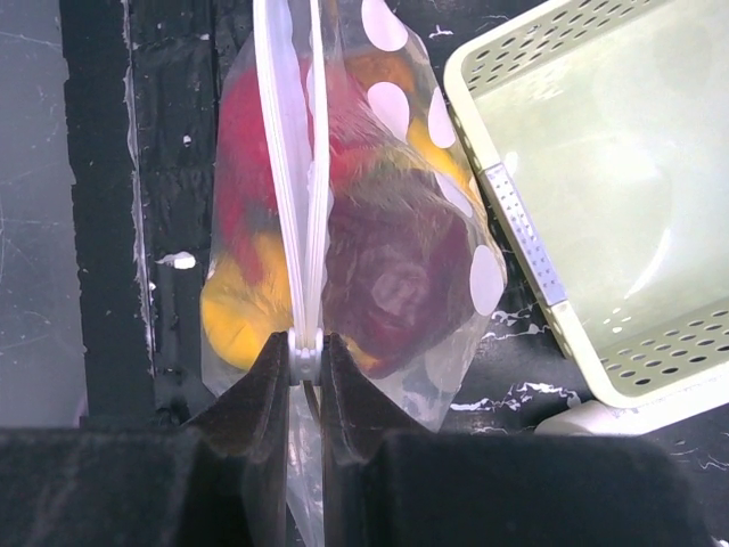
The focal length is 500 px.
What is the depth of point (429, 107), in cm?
22.1
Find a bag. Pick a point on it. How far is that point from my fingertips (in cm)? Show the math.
Where the fingertips would meet: pixel (286, 337), depth ~ 14.9 cm
Bag: pixel (357, 251), depth ~ 17.6 cm
Forward = object depth - fingertip depth = 17.6 - 14.9 = 2.7 cm
Right of the fingertips ~ 2.4 cm
Down from the fingertips ~ -2.7 cm
Straight-line distance = sqrt(forward**2 + right**2 + down**2) = sqrt(2.7**2 + 2.4**2 + (-2.7)**2) = 4.5 cm
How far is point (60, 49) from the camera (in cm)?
38.0
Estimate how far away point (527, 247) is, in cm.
25.7
